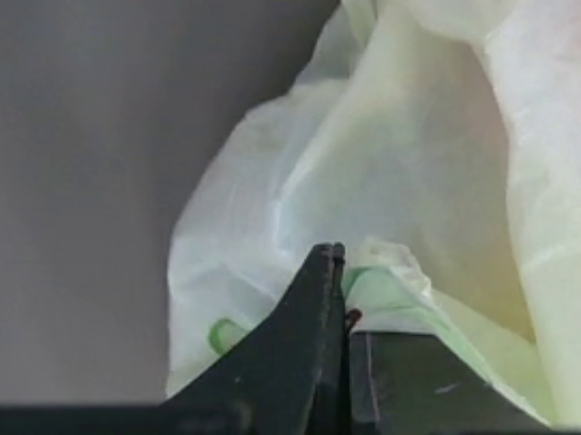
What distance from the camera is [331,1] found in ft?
0.896

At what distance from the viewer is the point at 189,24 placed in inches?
10.59

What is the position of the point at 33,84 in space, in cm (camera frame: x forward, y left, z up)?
(26.7, 8.1, 4.2)

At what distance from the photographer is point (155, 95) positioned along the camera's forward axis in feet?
0.899

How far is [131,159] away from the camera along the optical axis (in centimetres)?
27.9

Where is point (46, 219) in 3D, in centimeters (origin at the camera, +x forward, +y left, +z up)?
(28.1, 8.0, 0.0)

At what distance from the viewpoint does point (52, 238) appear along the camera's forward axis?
28.3 centimetres

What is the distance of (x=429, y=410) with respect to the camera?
8.0cm

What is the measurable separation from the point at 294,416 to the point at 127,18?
0.212 meters

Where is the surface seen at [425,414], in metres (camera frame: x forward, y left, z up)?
(0.078, -0.013, -0.018)

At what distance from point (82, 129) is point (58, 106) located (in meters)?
0.010

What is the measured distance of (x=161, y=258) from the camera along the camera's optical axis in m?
0.291

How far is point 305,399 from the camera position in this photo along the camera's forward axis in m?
0.082

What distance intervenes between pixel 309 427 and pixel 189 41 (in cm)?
21.2

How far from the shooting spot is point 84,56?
0.267 meters
